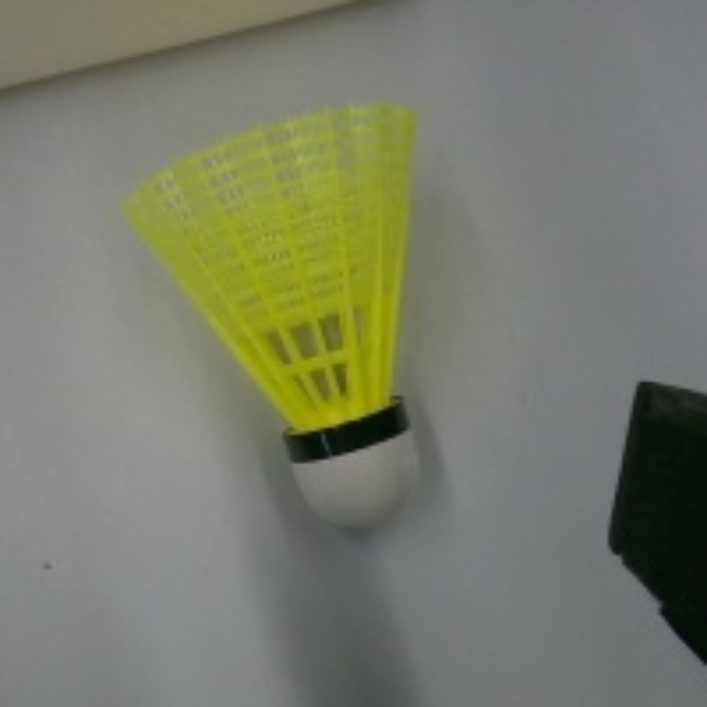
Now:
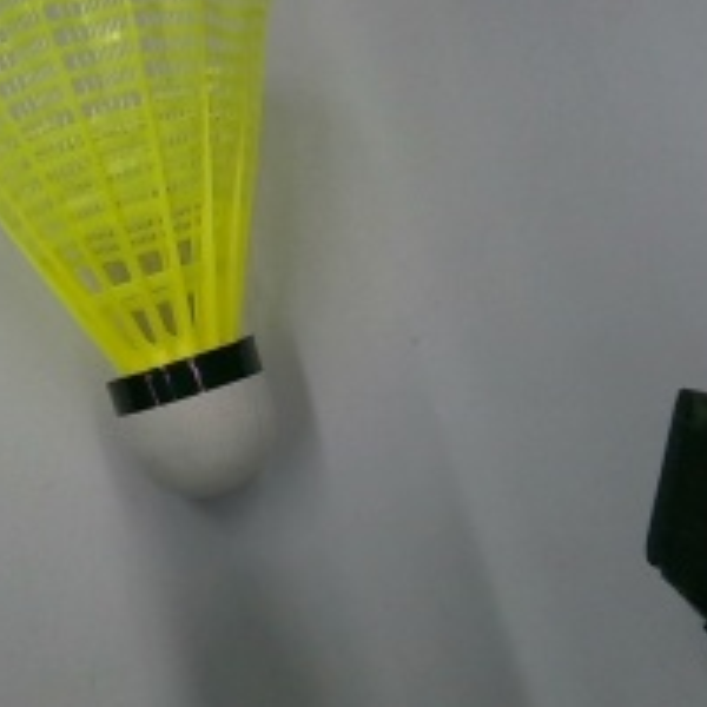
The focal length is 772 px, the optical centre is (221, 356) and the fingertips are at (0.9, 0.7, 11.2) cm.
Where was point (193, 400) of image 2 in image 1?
[360, 452]
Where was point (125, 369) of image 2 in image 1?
[304, 426]
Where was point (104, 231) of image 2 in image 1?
[300, 318]
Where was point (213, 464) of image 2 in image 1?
[368, 503]
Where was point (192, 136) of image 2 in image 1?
[370, 245]
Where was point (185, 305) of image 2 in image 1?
[357, 376]
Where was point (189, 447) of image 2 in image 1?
[350, 489]
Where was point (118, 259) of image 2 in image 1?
[309, 340]
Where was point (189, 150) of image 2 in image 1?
[367, 256]
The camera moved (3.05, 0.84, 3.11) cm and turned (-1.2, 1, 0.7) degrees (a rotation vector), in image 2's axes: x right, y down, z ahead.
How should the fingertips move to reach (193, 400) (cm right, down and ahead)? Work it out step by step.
In image 1: (360, 452)
Lens distortion: small
Corrected for the turn = (360, 452) rotated by (1.2, -1, -0.7) degrees = (347, 434)
Parallax in x = 347 - 193 = 154 px
Pixels from centre = 347 - 221 = 126 px
Depth = (focal length * move right - pixels from centre * move ahead) / parallax = (772 * 3.05 - 126 * 3.11) / 154 = (2354.6 - 391.86) / 154 = 1962.74 / 154 = 12.7 cm
Right of the camera = (x - centre x) * depth / focal length = (193 - 221) * 12.7 / 772 = -0.5 cm
Down from the camera = (y - centre y) * depth / focal length = (400 - 356) * 12.7 / 772 = 0.7 cm
Offset = (right, down, depth) - fingertips = (-0.5, 0.7, 12.7) - (0.9, 0.7, 11.2) = (-1.4, 0.0, 1.5) cm
Would the fingertips close on that exact spot? maybe
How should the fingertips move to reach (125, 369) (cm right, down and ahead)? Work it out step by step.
In image 1: (304, 426)
Lens distortion: small
Corrected for the turn = (304, 426) rotated by (1.2, -1, -0.7) degrees = (291, 409)
Parallax in x = 291 - 125 = 166 px
Pixels from centre = 291 - 221 = 70 px
Depth = (focal length * move right - pixels from centre * move ahead) / parallax = (772 * 3.05 - 70 * 3.11) / 166 = (2354.6 - 217.7) / 166 = 2136.9 / 166 = 12.9 cm
Right of the camera = (x - centre x) * depth / focal length = (125 - 221) * 12.9 / 772 = -1.6 cm
Down from the camera = (y - centre y) * depth / focal length = (369 - 356) * 12.9 / 772 = 0.2 cm
Offset = (right, down, depth) - fingertips = (-1.6, 0.2, 12.9) - (0.9, 0.7, 11.2) = (-2.5, -0.5, 1.7) cm
Would the fingertips close on that exact spot? no
